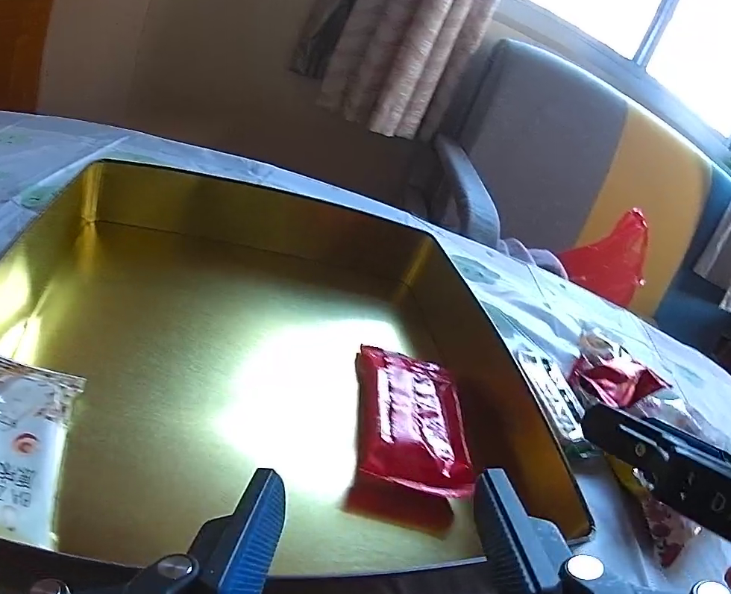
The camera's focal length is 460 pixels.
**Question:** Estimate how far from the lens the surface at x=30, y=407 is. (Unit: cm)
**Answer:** 14.6 cm.

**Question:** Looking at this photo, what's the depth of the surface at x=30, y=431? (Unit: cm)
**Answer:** 14.0 cm.

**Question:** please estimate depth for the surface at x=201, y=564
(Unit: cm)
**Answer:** 7.1 cm.

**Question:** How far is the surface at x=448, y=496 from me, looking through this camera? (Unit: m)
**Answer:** 0.200 m.

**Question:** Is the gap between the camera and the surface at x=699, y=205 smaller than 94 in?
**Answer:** Yes.

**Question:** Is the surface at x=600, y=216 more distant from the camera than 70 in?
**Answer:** No.

